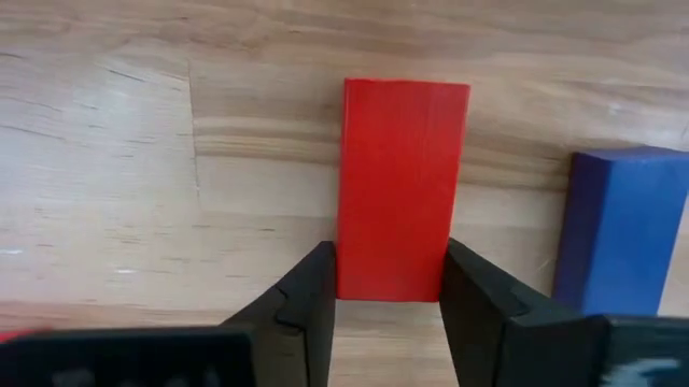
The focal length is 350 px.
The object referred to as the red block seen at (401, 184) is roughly 5.9 cm long.
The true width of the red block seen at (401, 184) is 3.0 cm.
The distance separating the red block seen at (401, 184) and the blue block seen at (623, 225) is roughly 6.5 cm.
